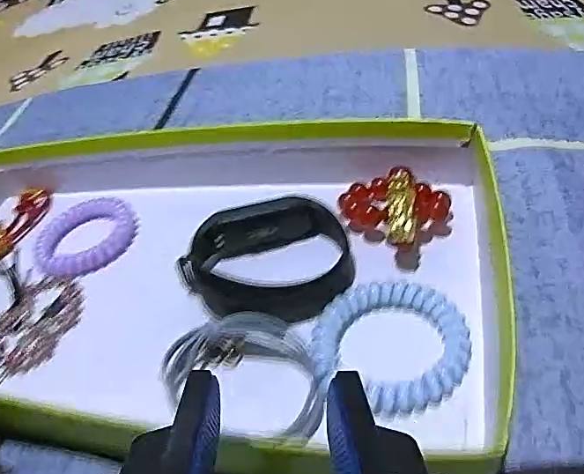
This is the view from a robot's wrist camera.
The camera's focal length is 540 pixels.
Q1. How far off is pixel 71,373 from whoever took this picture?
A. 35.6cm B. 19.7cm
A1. B

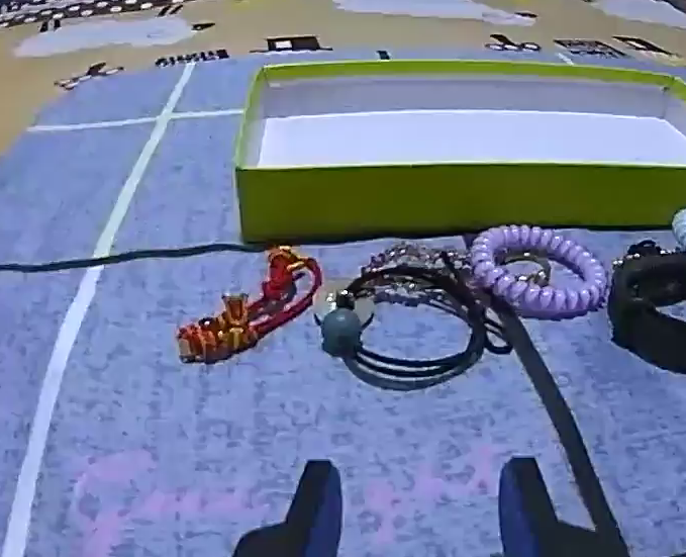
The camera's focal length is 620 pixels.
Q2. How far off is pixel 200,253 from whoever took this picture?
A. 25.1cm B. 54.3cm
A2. A

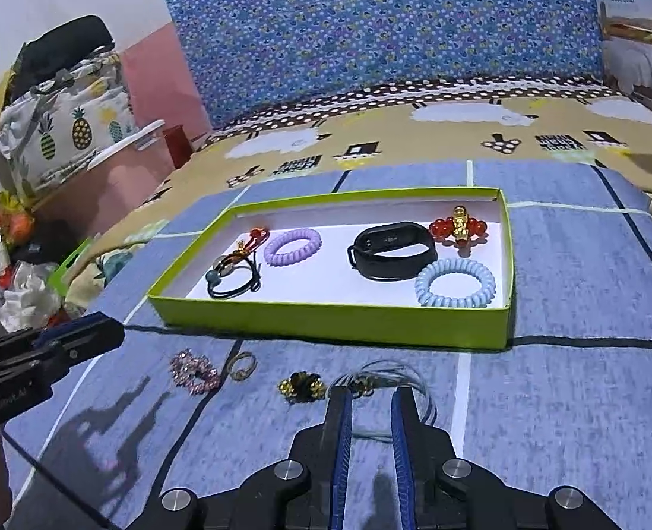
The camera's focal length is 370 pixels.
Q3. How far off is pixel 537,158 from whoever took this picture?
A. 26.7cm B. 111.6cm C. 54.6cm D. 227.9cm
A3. C

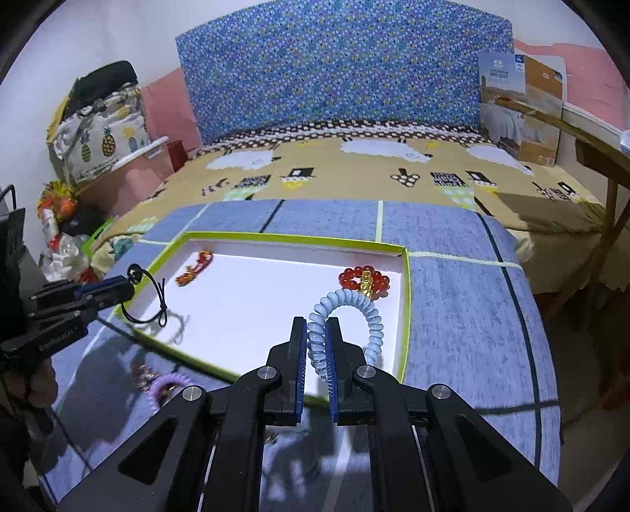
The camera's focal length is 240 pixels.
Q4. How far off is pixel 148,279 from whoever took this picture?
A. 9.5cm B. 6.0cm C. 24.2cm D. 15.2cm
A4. C

